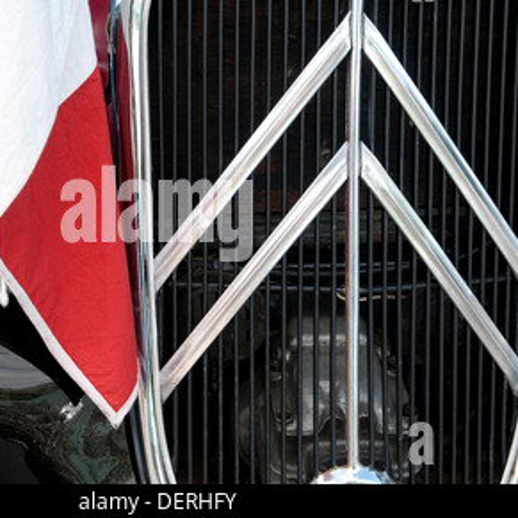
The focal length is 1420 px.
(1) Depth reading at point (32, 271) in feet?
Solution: Maybe 4ft.
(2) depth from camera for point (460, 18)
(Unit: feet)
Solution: Its depth is about 4ft.
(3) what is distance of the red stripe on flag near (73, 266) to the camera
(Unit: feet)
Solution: It's about 4ft away.
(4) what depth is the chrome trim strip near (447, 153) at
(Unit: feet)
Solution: 4ft or so.
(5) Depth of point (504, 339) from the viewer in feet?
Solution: Close to 5ft.
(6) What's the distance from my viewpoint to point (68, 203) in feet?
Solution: The depth is 4ft.
